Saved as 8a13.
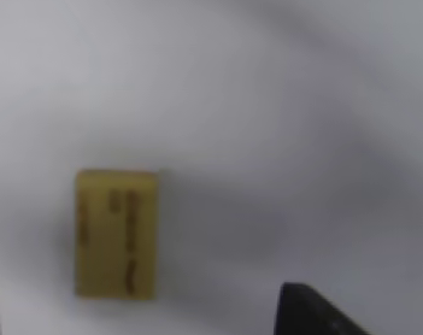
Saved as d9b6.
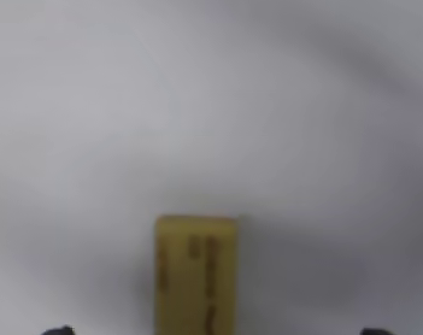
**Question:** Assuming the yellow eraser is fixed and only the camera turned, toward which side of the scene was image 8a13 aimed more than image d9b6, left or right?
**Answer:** right

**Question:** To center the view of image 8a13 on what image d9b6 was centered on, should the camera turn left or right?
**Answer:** left

